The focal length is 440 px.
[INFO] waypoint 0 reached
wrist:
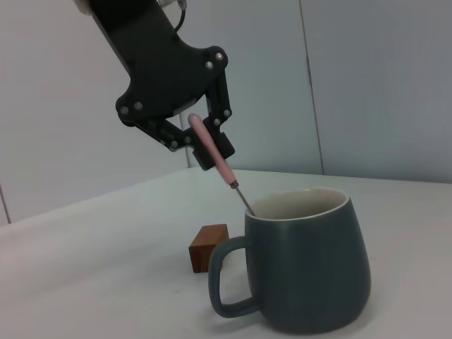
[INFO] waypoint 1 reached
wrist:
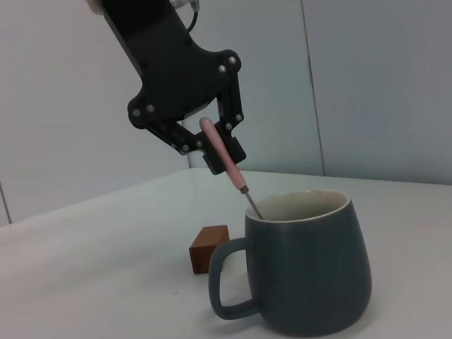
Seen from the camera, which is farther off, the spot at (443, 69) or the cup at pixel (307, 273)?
the spot at (443, 69)
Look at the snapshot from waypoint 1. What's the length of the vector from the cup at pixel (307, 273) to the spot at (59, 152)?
approx. 70.9 centimeters
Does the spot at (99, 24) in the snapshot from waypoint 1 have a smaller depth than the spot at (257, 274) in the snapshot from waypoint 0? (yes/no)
no
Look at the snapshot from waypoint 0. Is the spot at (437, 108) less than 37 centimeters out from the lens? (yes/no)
no
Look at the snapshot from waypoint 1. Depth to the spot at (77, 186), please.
approx. 92.7 centimeters
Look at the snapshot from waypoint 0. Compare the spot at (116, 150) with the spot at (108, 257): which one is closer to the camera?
the spot at (108, 257)
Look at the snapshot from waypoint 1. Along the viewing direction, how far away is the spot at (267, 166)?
approx. 89.7 centimeters
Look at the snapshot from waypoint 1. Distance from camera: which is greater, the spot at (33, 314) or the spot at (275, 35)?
the spot at (275, 35)
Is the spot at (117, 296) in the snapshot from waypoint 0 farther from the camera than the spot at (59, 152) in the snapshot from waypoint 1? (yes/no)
no
